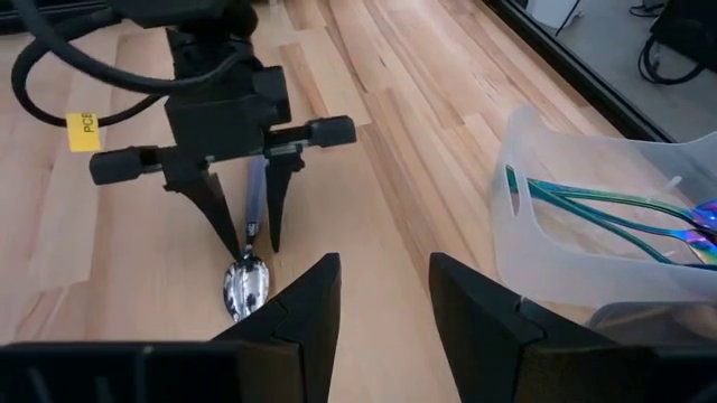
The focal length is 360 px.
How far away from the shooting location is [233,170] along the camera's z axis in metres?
0.350

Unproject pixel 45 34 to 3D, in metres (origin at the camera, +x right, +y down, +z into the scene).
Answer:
(-0.131, -0.072, 0.152)

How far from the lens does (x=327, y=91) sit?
1.379 ft

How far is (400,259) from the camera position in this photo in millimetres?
298

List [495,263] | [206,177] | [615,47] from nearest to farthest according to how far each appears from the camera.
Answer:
[206,177] < [495,263] < [615,47]

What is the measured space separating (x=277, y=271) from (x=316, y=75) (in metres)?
0.256

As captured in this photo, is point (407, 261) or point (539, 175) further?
point (539, 175)

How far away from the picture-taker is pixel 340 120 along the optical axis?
263 millimetres

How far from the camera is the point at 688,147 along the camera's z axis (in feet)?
0.961

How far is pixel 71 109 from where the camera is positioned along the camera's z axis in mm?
396

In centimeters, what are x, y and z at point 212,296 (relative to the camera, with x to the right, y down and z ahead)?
(-10.9, 7.0, 27.7)

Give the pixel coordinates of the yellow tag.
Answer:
(82,128)

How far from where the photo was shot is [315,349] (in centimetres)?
6.5

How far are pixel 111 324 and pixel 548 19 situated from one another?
7.975ft

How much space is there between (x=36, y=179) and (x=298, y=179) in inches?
9.74

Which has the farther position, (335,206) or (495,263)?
(335,206)

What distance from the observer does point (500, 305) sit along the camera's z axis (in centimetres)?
7.2

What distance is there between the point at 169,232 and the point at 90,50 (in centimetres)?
32.4
